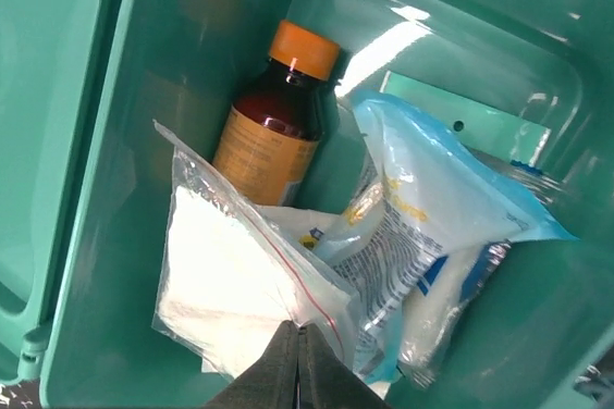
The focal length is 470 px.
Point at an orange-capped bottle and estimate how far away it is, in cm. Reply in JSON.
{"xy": [273, 129], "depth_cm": 20.3}
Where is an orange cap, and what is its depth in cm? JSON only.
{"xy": [302, 49], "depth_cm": 19.4}
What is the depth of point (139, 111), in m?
0.15
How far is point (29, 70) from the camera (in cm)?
17.8
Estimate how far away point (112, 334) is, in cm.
20.9
